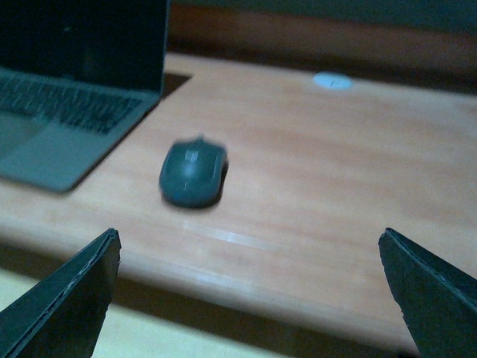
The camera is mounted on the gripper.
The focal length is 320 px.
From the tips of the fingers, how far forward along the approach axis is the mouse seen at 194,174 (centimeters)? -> 17.4 cm or so.
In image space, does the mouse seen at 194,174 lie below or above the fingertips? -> The mouse seen at 194,174 appears above the fingertips in the photo.
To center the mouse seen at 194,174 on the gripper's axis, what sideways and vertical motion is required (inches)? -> Move 1.3 in to the left and 3.2 in down.
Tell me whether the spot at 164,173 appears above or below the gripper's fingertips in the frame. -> In the frame, the spot at 164,173 is above the gripper's fingertips.
